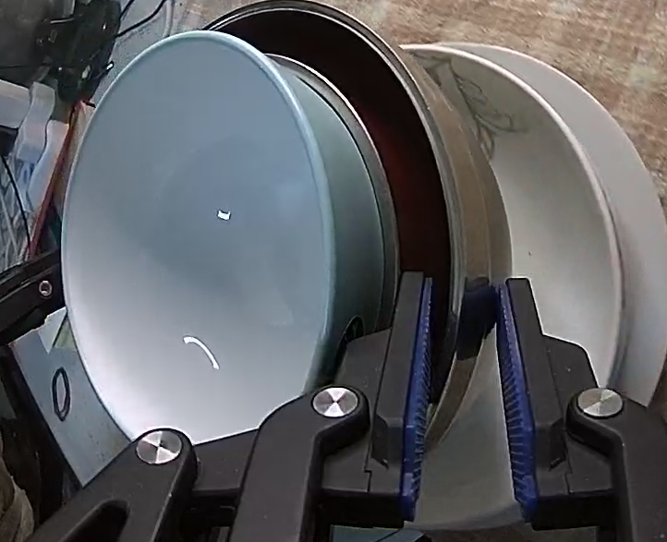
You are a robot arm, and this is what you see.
the surface at x=61, y=161 camera depth (m): 0.51
farther item, the surface at x=606, y=363 vs the surface at x=24, y=232: surface at x=24, y=232
distance camera to the surface at x=415, y=285 (m): 0.11
the surface at x=89, y=68 camera depth (m): 0.56
